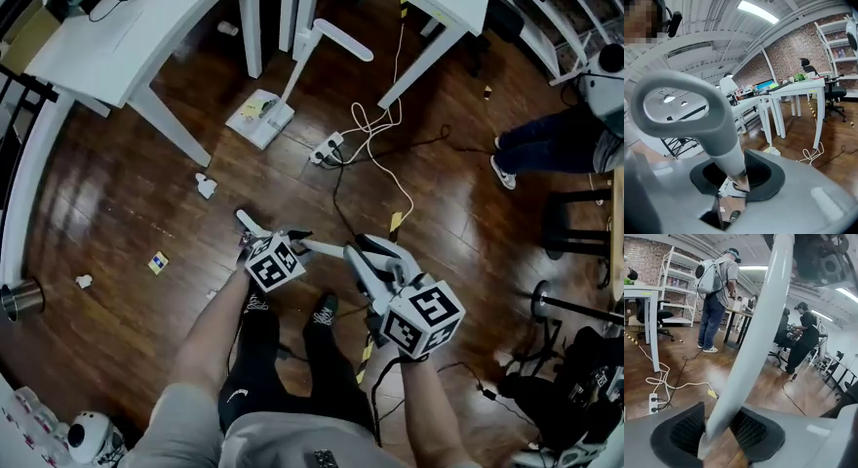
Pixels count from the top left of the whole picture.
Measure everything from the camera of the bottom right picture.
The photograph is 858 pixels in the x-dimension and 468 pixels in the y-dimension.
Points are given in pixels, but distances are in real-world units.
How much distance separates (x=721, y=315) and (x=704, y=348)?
0.575 m

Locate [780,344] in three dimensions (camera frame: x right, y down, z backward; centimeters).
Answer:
(85.2, -15.4, -203.0)

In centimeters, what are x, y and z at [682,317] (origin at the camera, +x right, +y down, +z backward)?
(-190.9, -118.9, -263.8)

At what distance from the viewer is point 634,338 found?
35.05 inches

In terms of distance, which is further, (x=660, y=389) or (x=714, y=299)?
(x=714, y=299)

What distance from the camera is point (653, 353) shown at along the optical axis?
0.549 meters

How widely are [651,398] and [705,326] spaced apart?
1.177 meters

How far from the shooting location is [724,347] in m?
1.852

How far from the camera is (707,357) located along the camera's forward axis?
1265 mm

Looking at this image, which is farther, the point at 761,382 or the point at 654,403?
the point at 761,382

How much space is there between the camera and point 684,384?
0.683 metres

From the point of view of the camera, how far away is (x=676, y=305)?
1820 mm

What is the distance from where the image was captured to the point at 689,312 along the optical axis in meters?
2.797

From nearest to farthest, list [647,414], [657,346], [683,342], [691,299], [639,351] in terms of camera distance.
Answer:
[647,414], [639,351], [657,346], [683,342], [691,299]

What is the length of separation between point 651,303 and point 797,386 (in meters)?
2.125

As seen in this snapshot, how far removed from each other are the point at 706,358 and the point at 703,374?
360 millimetres

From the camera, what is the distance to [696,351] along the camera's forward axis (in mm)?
1292
